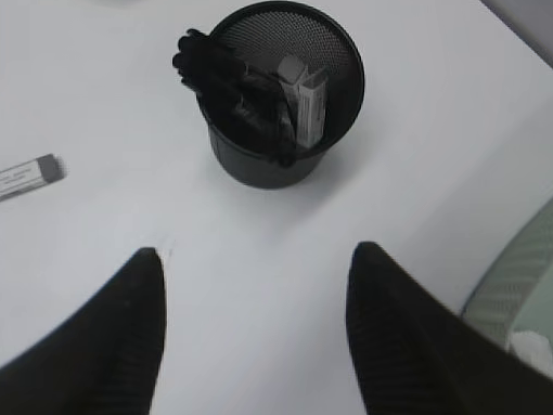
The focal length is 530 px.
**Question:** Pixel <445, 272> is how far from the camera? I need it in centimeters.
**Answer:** 34.7 cm

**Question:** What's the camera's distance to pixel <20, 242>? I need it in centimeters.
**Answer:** 33.2 cm

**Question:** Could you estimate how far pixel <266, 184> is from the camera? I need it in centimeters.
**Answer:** 33.2 cm

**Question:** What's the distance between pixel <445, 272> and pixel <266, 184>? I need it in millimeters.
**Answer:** 128 mm

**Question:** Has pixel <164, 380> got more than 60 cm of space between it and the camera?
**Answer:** no

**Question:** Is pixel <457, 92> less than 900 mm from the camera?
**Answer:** yes

